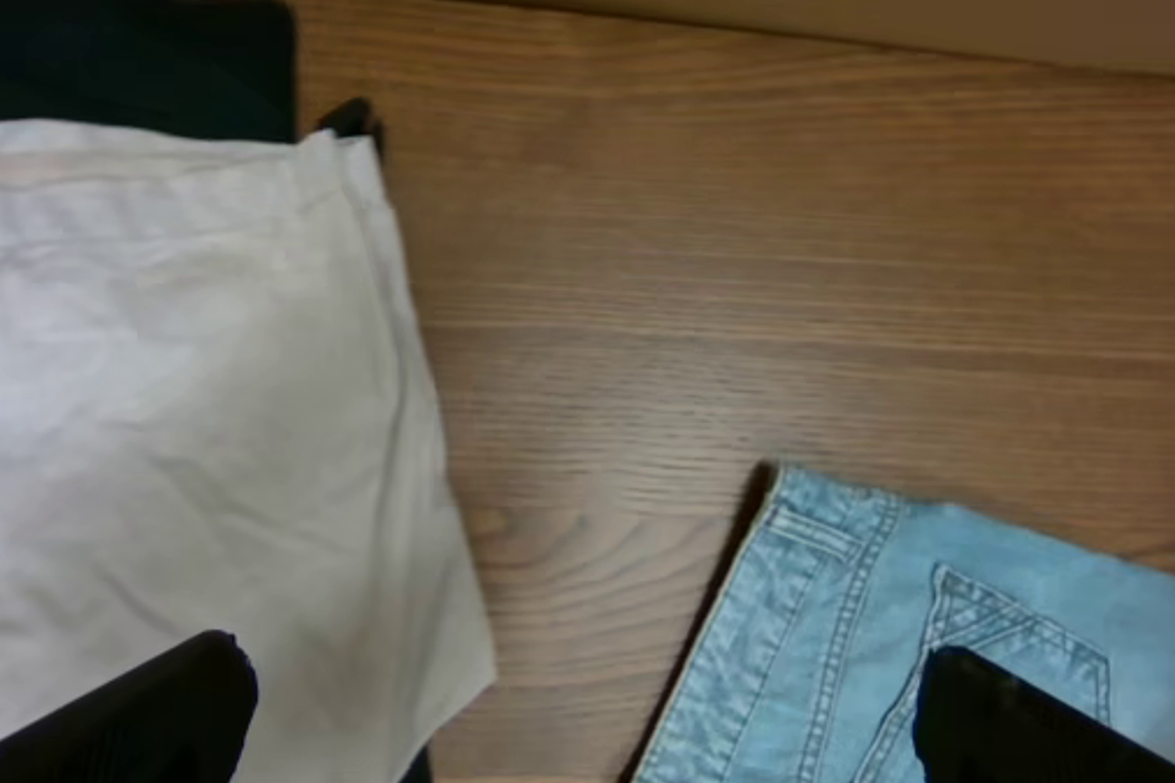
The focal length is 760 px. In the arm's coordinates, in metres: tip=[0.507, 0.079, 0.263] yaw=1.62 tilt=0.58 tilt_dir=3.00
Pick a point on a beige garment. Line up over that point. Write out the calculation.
Beige garment: at (142, 435)
Going straight down, the gripper lands at: (510, 539)
Error right in the image ≈ -0.156 m
Error up in the image ≈ 0.044 m
Image right, in the arm's axes = (cos(yaw), sin(yaw)) = (cos(1.62), sin(1.62)) = (-0.049, 0.999)
Image up, in the arm's axes = (-sin(yaw), cos(yaw)) = (-0.999, -0.049)
Move = error right × image right + error up × image up = -0.156 × (-0.049, 0.999) + 0.044 × (-0.999, -0.049) = (-0.036, -0.158) m
Target = tip + move = (0.507, 0.079) + (-0.036, -0.158) = (0.471, -0.079) m
Length of the move = √((-0.036)² + (-0.158)²) = 0.162 m
Lined up before the move (within 0.02 m)? 0.162 ≥ 0.02, so no
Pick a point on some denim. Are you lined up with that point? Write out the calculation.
Denim: at (878, 577)
Going straight down, the gripper lands at: (510, 539)
Error right in the image ≈ 0.185 m
Error up in the image ≈ -0.019 m
Image right, in the arm's axes = (cos(yaw), sin(yaw)) = (cos(1.62), sin(1.62)) = (-0.049, 0.999)
Image up, in the arm's axes = (-sin(yaw), cos(yaw)) = (-0.999, -0.049)
Move = error right × image right + error up × image up = 0.185 × (-0.049, 0.999) + (-0.019) × (-0.999, -0.049) = (0.010, 0.186) m
Target = tip + move = (0.507, 0.079) + (0.010, 0.186) = (0.517, 0.265) m
Length of the move = √(0.010² + 0.186²) = 0.186 m
Lined up (within 0.02 m)? 0.186 ≥ 0.02, so no
